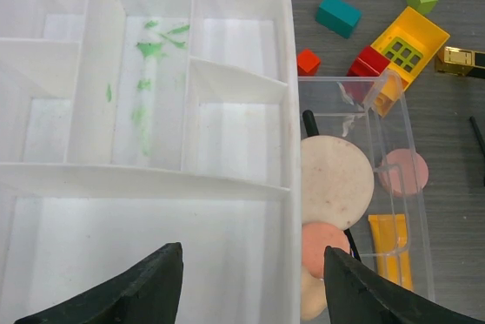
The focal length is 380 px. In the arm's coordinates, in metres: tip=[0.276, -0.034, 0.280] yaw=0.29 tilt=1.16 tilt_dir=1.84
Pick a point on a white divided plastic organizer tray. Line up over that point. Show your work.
White divided plastic organizer tray: pixel (105, 138)
Where the gripper would land: (247, 271)
Error right in the image ≈ -0.083 m
Error up in the image ≈ 0.073 m
Image right, in the arm's axes = (cos(yaw), sin(yaw)) = (cos(0.29), sin(0.29)) = (0.958, 0.286)
Image up, in the arm's axes = (-sin(yaw), cos(yaw)) = (-0.286, 0.958)
Move = error right × image right + error up × image up = -0.083 × (0.958, 0.286) + 0.073 × (-0.286, 0.958) = (-0.100, 0.046) m
Target = tip + move = (0.276, -0.034) + (-0.100, 0.046) = (0.176, 0.012) m
Distance to move = √((-0.100)² + 0.046²) = 0.110 m
Lined up already (within 0.02 m)? 0.110 ≥ 0.02, so no
